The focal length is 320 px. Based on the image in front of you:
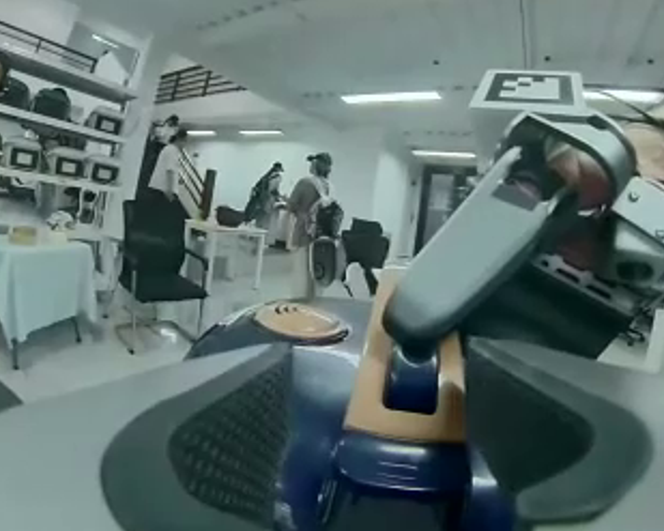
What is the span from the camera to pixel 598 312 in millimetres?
146

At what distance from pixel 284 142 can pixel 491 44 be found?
11.656 feet

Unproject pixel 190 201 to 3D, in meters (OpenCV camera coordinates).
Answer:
(-2.661, -1.115, 5.837)

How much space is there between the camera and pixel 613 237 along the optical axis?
122 millimetres

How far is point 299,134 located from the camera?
16.026ft

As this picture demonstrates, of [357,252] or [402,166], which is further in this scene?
[402,166]

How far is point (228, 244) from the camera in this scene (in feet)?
14.467

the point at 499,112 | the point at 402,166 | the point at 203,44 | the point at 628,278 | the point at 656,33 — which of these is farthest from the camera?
the point at 402,166

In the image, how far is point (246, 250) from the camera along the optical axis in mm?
4548

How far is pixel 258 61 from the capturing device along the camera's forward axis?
3.591m

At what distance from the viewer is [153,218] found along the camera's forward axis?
2.325 meters

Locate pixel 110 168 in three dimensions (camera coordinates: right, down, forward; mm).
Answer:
(-1968, -752, 2544)

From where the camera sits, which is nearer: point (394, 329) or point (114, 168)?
point (394, 329)

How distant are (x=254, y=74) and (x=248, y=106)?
0.922m

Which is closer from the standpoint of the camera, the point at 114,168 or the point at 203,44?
the point at 114,168

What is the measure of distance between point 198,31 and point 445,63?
2.852 m

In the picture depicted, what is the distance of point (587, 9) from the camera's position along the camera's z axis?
148.8 centimetres

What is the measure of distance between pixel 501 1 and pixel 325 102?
123.07 inches

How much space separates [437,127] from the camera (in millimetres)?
4740

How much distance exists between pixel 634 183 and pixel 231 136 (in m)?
6.021

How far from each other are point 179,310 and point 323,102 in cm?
350.4

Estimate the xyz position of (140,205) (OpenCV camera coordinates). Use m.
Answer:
(-1.415, -0.387, 2.241)

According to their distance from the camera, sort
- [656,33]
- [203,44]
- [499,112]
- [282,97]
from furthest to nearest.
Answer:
1. [282,97]
2. [203,44]
3. [656,33]
4. [499,112]
